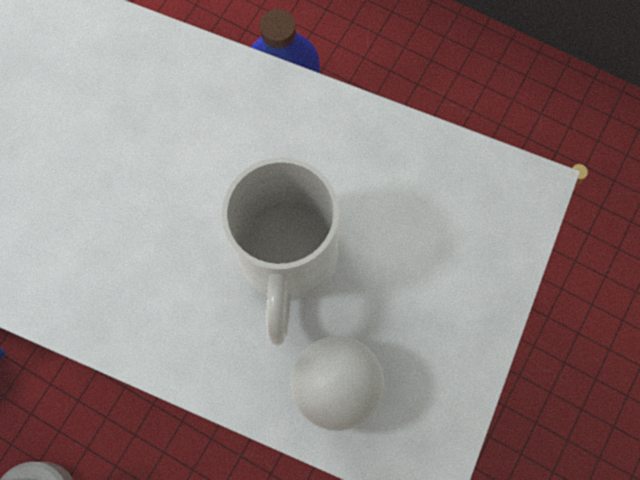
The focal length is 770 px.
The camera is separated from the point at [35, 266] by 52.4 cm.
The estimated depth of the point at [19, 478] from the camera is 72.9 cm.
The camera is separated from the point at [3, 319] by 51.5 cm.
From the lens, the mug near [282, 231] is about 52.4 cm away.
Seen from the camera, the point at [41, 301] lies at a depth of 51.8 cm.
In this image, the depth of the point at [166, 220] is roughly 53.2 cm.
